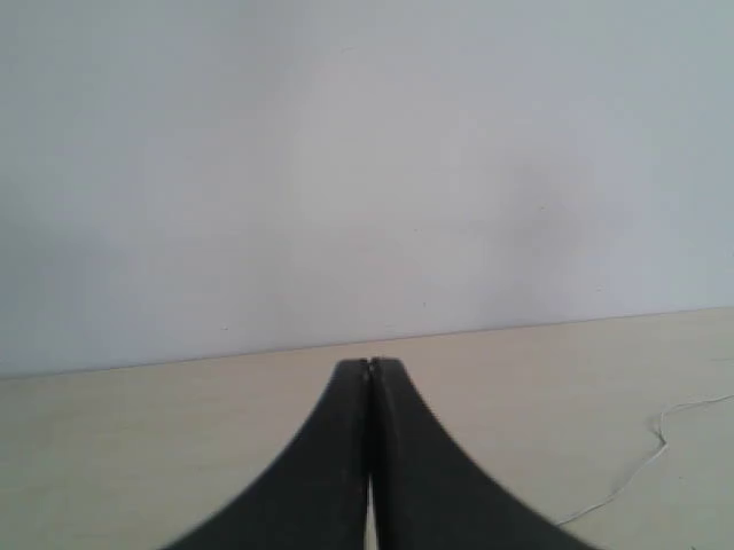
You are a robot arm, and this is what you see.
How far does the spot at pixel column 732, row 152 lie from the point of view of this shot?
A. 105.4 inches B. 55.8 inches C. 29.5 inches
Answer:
C. 29.5 inches
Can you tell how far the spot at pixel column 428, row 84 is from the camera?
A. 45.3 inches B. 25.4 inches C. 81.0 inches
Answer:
B. 25.4 inches
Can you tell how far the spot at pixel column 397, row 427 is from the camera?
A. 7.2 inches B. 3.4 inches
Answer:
B. 3.4 inches
